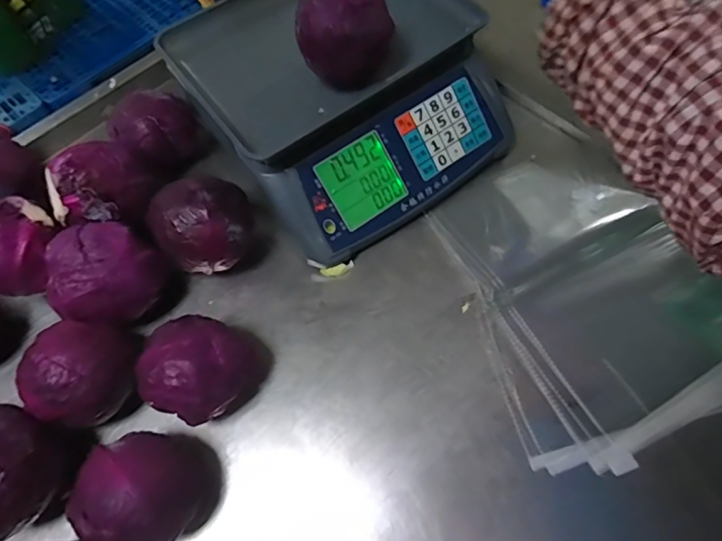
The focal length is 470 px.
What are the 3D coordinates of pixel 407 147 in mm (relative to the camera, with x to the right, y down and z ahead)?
(56, -148, 568)

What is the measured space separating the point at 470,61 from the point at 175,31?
14.24 inches

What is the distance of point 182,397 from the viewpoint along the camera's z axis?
1.422 ft

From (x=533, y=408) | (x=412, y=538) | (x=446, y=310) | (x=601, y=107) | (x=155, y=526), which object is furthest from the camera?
(x=446, y=310)

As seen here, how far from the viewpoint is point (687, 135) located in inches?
11.20

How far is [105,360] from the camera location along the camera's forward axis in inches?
18.34

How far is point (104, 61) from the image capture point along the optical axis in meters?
1.718

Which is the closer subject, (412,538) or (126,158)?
(412,538)

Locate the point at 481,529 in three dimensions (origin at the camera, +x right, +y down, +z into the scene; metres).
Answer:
(0.116, 0.249, 0.446)

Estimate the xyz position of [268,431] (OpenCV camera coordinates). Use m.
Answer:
(-0.098, 0.170, 0.496)

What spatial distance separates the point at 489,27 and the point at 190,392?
1.419 metres

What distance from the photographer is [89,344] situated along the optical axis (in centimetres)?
46.0

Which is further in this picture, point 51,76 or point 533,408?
point 51,76

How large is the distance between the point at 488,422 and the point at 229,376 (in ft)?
0.878

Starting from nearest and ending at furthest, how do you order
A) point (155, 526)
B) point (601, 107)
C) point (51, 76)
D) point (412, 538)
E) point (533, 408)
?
point (601, 107), point (155, 526), point (412, 538), point (533, 408), point (51, 76)

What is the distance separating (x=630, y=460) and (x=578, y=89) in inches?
14.03

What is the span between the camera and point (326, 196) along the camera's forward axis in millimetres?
538

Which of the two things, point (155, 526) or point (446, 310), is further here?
point (446, 310)

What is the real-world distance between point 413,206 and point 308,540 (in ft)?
1.251

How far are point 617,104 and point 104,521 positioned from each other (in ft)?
1.645

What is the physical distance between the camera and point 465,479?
462mm

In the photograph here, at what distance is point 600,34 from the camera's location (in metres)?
0.326

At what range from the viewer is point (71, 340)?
45.4cm
